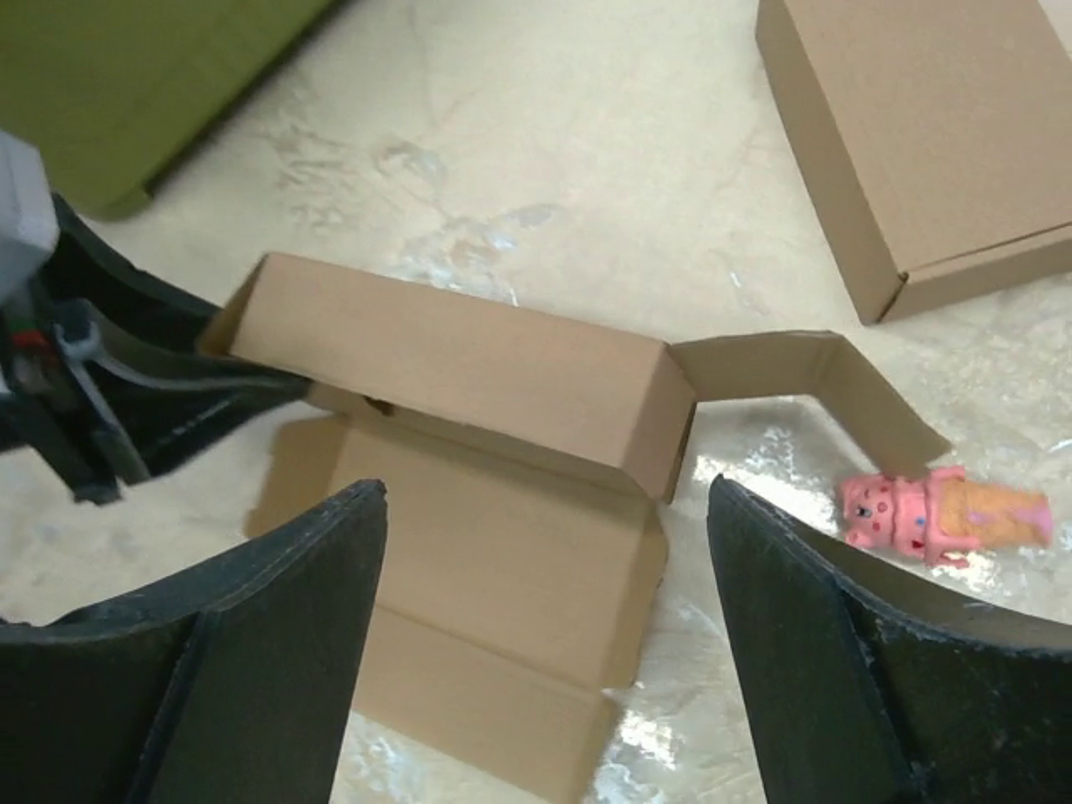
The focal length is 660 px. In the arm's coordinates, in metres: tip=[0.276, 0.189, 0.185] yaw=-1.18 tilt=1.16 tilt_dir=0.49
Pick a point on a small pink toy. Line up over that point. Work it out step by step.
Small pink toy: pixel (938, 511)
Going straight down, the gripper lands at: (633, 546)
Offset right in the image: about 0.123 m
Offset up in the image: about 0.008 m
Image right, in the arm's axes = (cos(yaw), sin(yaw)) = (cos(-1.18), sin(-1.18)) = (0.381, -0.925)
Image up, in the arm's axes = (-sin(yaw), cos(yaw)) = (0.925, 0.381)
Move = offset right * image right + offset up * image up = 0.123 * (0.381, -0.925) + 0.008 * (0.925, 0.381) = (0.054, -0.111) m
Goal = tip + move = (0.276, 0.189) + (0.054, -0.111) = (0.330, 0.078) m
Distance to move = sqrt(0.054^2 + (-0.111)^2) = 0.123 m
Lined up before moving (within 0.02 m)? 0.123 >= 0.02, so no
